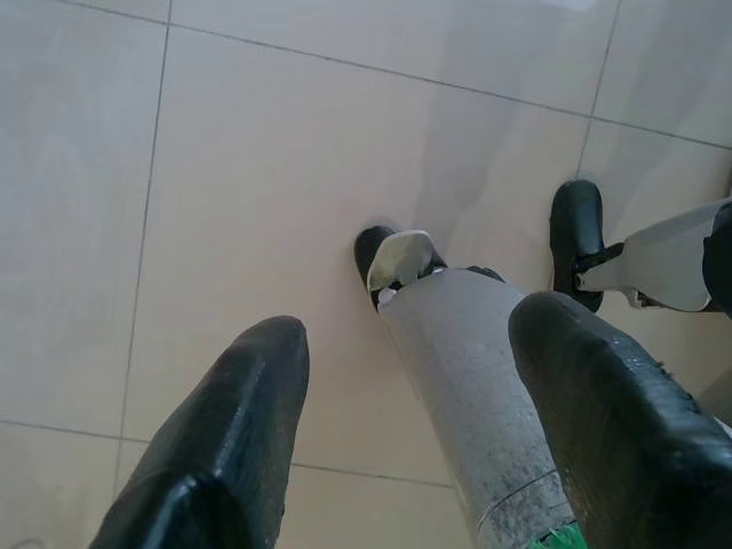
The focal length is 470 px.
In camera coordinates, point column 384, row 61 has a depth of 65.5 centimeters.
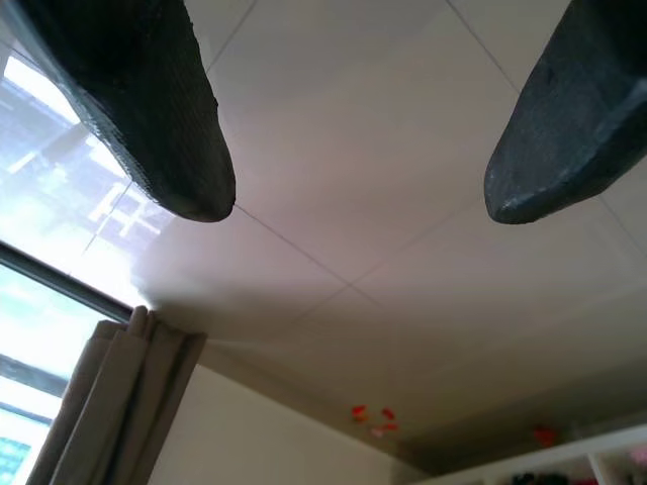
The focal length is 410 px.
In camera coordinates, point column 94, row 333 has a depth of 115.8 centimeters.
